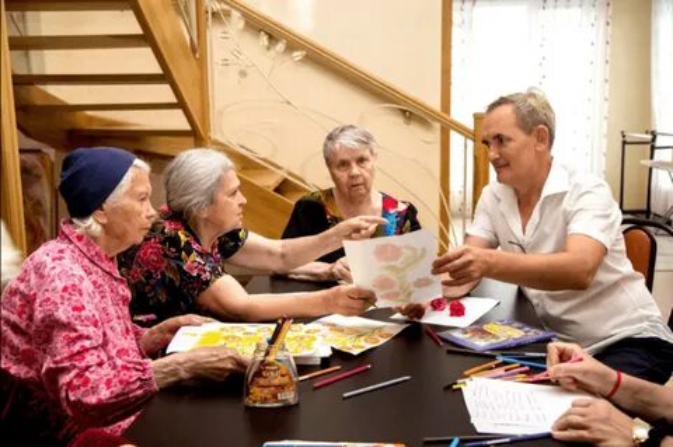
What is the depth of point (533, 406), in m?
1.317
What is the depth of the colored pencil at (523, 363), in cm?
154.5
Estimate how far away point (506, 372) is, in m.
1.487
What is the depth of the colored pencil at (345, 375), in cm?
149.3
